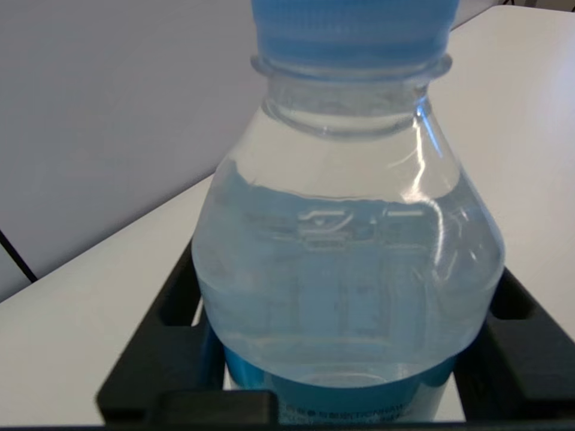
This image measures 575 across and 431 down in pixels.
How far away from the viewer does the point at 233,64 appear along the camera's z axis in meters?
0.31

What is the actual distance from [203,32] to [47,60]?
106 mm

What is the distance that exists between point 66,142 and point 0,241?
6.9 cm

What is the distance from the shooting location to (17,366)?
20.9 cm

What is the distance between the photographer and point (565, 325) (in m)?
0.20

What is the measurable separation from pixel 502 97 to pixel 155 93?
0.37 meters

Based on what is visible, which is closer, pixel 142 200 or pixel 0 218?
pixel 0 218

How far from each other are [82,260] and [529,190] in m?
0.33

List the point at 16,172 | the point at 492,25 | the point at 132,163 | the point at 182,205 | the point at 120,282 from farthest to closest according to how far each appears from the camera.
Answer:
the point at 492,25, the point at 182,205, the point at 132,163, the point at 120,282, the point at 16,172

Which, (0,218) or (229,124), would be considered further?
(229,124)

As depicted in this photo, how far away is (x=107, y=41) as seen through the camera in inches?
9.09

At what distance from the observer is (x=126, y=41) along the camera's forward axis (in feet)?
0.79

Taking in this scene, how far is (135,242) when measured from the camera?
281mm

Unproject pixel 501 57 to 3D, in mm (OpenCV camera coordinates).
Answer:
(292, -215, 514)

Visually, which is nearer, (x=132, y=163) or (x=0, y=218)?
(x=0, y=218)

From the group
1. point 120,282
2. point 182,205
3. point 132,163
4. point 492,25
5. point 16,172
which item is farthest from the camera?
point 492,25

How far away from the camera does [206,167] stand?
13.11 inches

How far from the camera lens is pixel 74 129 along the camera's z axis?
0.778 ft

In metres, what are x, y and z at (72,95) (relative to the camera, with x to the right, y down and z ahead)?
(-0.125, -0.070, 0.229)

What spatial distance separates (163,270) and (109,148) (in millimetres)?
88

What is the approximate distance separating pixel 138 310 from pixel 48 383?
0.183ft

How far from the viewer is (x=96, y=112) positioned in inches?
9.54

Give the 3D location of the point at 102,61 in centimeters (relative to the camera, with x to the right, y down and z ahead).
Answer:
(-11.0, -9.2, 23.4)
